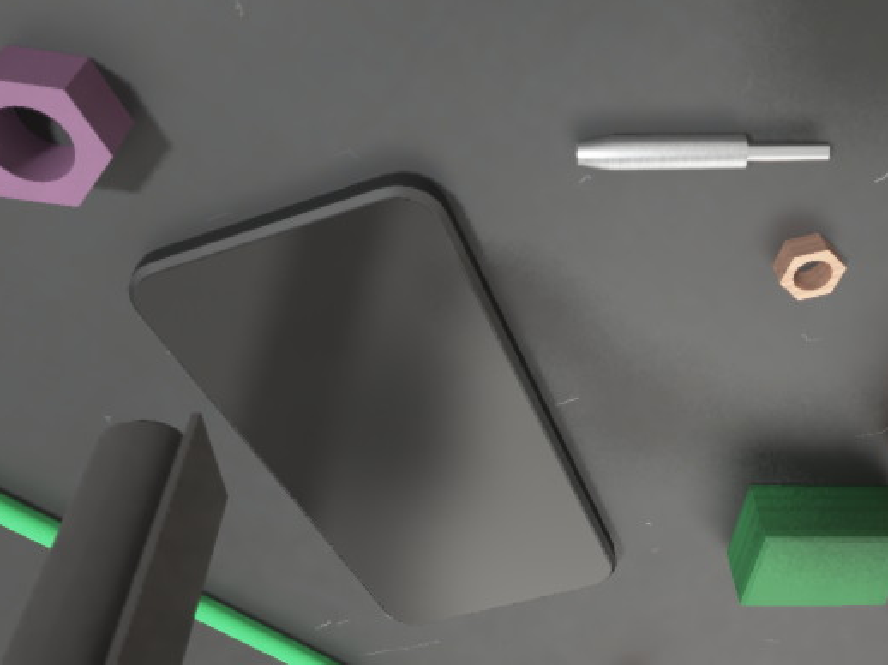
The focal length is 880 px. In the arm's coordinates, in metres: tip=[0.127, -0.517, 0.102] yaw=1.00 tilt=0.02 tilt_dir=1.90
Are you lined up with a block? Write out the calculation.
Block: pixel (820, 544)
Spot straight below the gripper: (537, 131)
Offset right in the image ≈ 0.078 m
Offset up in the image ≈ -0.118 m
Image right, in the arm's axes = (cos(yaw), sin(yaw)) = (cos(1.00), sin(1.00)) = (0.540, 0.841)
Image up, in the arm's axes = (-sin(yaw), cos(yaw)) = (-0.841, 0.540)
Move = offset right × image right + offset up × image up = 0.078 × (0.540, 0.841) + (-0.118) × (-0.841, 0.540) = (0.141, 0.002) m
New position = tip + move = (0.127, -0.517) + (0.141, 0.002) = (0.268, -0.515) m
Length of the move = √(0.141² + 0.002²) = 0.141 m
Lined up (within 0.02 m)? 0.141 ≥ 0.02, so no
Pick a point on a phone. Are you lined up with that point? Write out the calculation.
Phone: pixel (383, 396)
Spot straight below the gripper: (537, 131)
Offset right in the image ≈ -0.037 m
Offset up in the image ≈ -0.069 m
Image right, in the arm's axes = (cos(yaw), sin(yaw)) = (cos(1.00), sin(1.00)) = (0.540, 0.841)
Image up, in the arm's axes = (-sin(yaw), cos(yaw)) = (-0.841, 0.540)
Move = offset right × image right + offset up × image up = -0.037 × (0.540, 0.841) + (-0.069) × (-0.841, 0.540) = (0.038, -0.068) m
New position = tip + move = (0.127, -0.517) + (0.038, -0.068) = (0.165, -0.585) m
Length of the move = √(0.038² + (-0.068)²) = 0.078 m
Lined up (within 0.02 m)? 0.078 ≥ 0.02, so no
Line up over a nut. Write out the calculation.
Nut: pixel (810, 278)
Spot straight below the gripper: (537, 131)
Offset right in the image ≈ 0.064 m
Offset up in the image ≈ -0.039 m
Image right, in the arm's axes = (cos(yaw), sin(yaw)) = (cos(1.00), sin(1.00)) = (0.540, 0.841)
Image up, in the arm's axes = (-sin(yaw), cos(yaw)) = (-0.841, 0.540)
Move = offset right × image right + offset up × image up = 0.064 × (0.540, 0.841) + (-0.039) × (-0.841, 0.540) = (0.067, 0.033) m
New position = tip + move = (0.127, -0.517) + (0.067, 0.033) = (0.194, -0.484) m
Length of the move = √(0.067² + 0.033²) = 0.075 m
Already lined up (within 0.02 m)? 0.075 ≥ 0.02, so no
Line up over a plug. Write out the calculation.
Plug: pixel (690, 153)
Spot straight below the gripper: (537, 131)
Offset right in the image ≈ 0.031 m
Offset up in the image ≈ -0.002 m
Image right, in the arm's axes = (cos(yaw), sin(yaw)) = (cos(1.00), sin(1.00)) = (0.540, 0.841)
Image up, in the arm's axes = (-sin(yaw), cos(yaw)) = (-0.841, 0.540)
Move = offset right × image right + offset up × image up = 0.031 × (0.540, 0.841) + (-0.002) × (-0.841, 0.540) = (0.018, 0.025) m
New position = tip + move = (0.127, -0.517) + (0.018, 0.025) = (0.145, -0.492) m
Length of the move = √(0.018² + 0.025²) = 0.031 m
Already lined up (within 0.02 m)? 0.031 ≥ 0.02, so no
